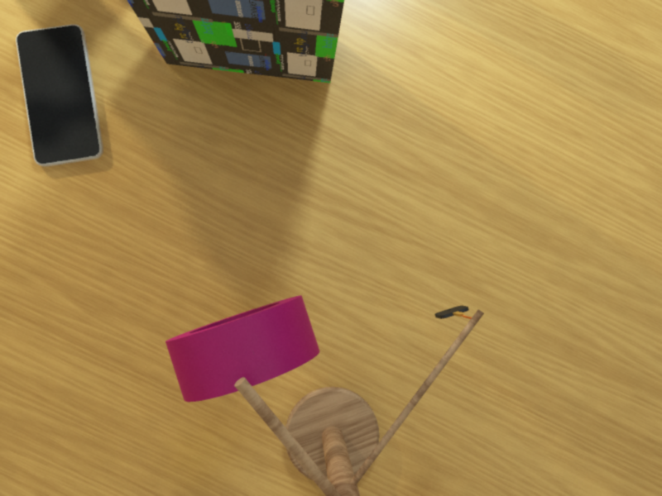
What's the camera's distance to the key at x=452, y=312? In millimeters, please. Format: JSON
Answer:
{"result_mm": 493}
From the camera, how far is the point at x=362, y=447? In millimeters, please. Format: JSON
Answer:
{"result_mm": 607}
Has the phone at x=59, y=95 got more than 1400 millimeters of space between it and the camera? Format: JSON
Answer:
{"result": false}
